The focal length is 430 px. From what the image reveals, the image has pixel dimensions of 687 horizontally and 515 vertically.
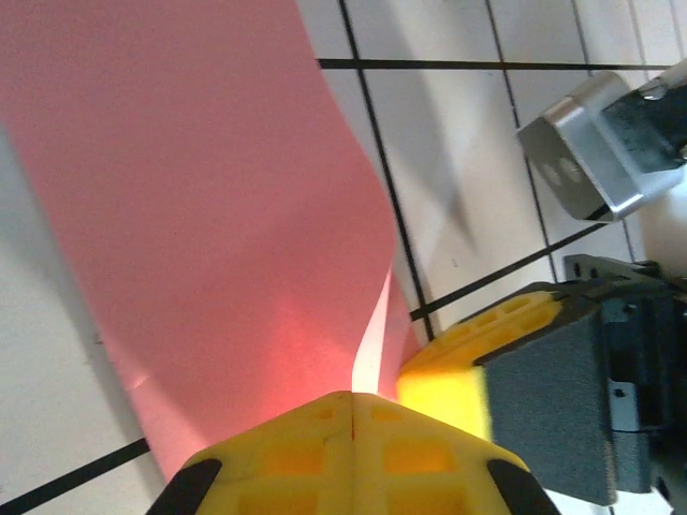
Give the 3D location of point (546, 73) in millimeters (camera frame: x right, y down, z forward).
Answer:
(120, -109, 246)

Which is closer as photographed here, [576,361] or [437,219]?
[576,361]

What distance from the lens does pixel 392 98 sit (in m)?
0.172

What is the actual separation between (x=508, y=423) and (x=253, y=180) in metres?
0.107

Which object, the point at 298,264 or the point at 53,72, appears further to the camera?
the point at 298,264

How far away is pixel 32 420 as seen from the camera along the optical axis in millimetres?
97

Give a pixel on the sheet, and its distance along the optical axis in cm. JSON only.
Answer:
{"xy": [215, 215], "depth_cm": 12.6}

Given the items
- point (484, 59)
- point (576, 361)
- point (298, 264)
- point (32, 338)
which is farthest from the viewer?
point (484, 59)

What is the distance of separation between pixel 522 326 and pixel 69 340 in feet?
0.423

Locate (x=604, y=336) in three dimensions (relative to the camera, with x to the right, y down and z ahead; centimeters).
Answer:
(7.6, 2.2, 12.2)

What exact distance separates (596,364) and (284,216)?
102 mm

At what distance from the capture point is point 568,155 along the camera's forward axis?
5.35 inches

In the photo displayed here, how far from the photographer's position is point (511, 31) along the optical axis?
0.228 metres

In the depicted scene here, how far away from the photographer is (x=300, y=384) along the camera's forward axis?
5.37 inches

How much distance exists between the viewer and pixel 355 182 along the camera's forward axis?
0.157 m

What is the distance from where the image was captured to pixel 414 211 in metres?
0.173

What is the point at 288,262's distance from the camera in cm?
13.8
